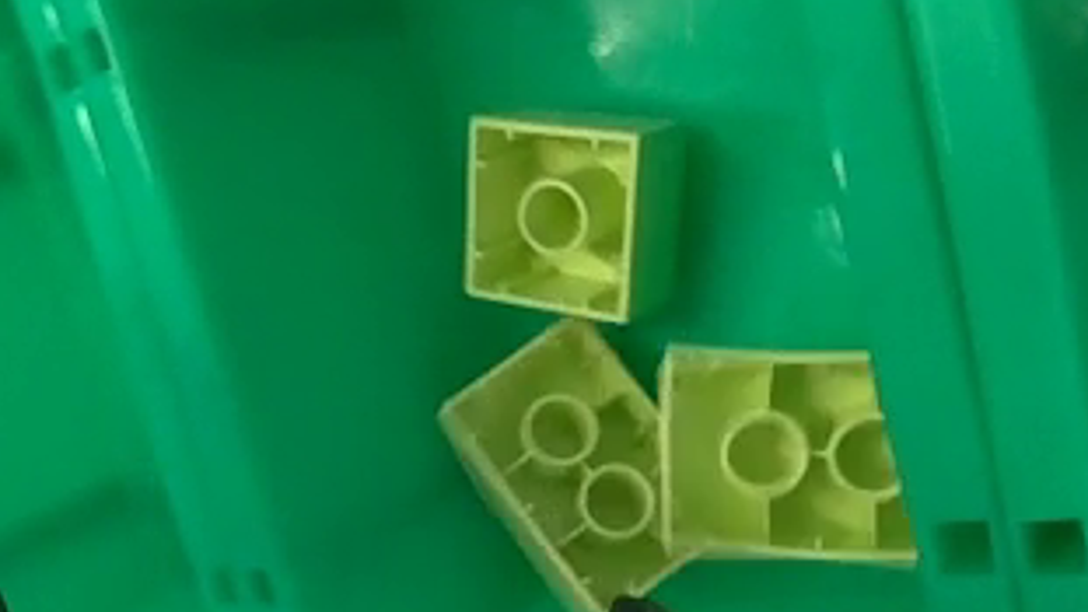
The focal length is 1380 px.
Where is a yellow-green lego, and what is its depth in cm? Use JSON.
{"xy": [557, 435], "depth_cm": 24.6}
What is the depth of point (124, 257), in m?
0.220
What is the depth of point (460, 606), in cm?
25.5
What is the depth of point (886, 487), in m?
0.211
